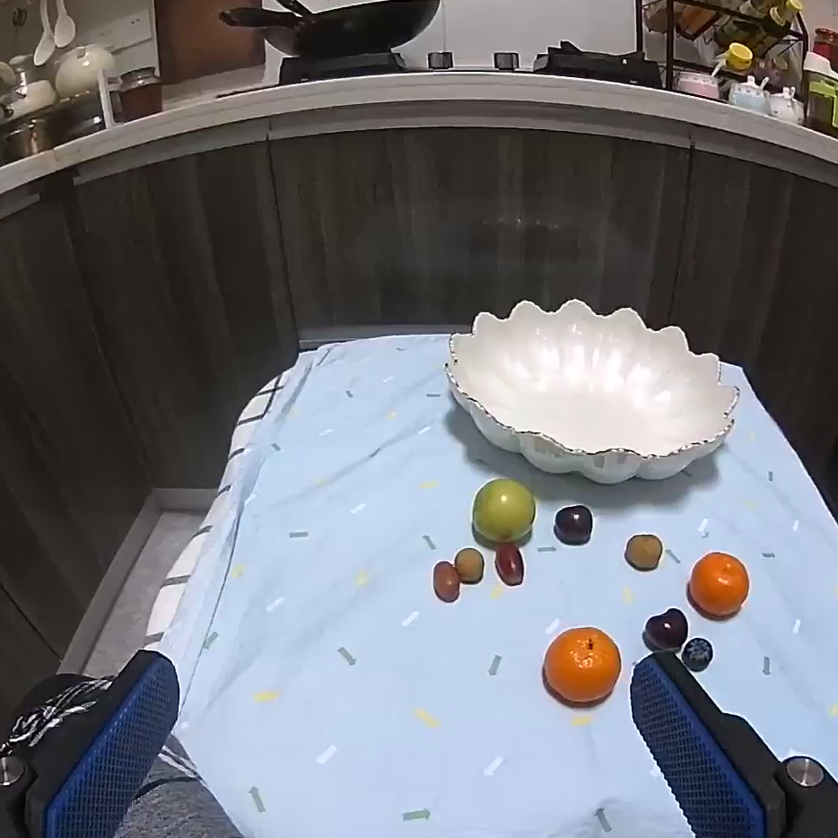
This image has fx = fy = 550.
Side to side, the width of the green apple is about 2 inches.
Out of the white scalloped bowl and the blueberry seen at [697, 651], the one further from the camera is the white scalloped bowl.
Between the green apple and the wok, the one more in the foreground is the green apple.
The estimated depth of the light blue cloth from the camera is 12 inches.
